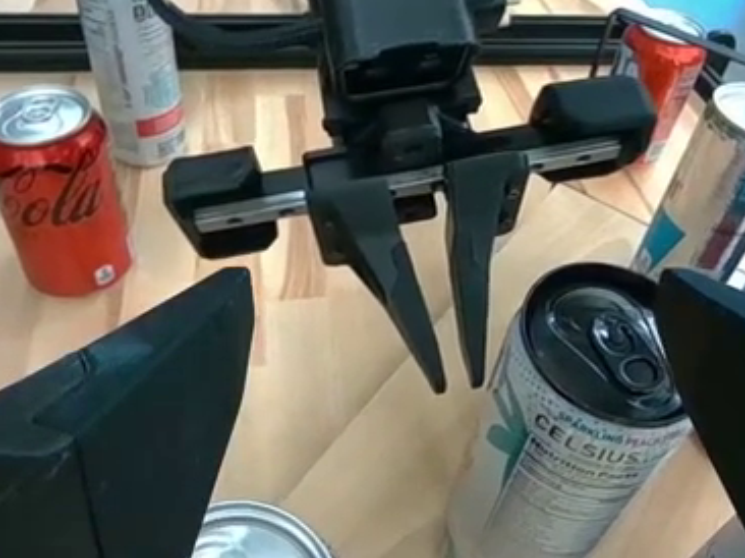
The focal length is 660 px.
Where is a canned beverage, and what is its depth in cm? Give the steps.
Pixel: (125, 33)
Endpoints: (90, 63), (173, 44)
Size in the image = √((173 - 90)² + (63 - 44)²) = 85 px
Physical size ≈ 5.8 cm
Depth = focal length × physical size / size in the image = 660 × 5.8 / 85 = 45.0 cm
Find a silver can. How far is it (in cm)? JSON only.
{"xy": [253, 532], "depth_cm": 16.6}
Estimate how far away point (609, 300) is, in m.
0.20
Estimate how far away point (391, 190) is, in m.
0.26
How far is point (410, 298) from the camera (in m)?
0.23
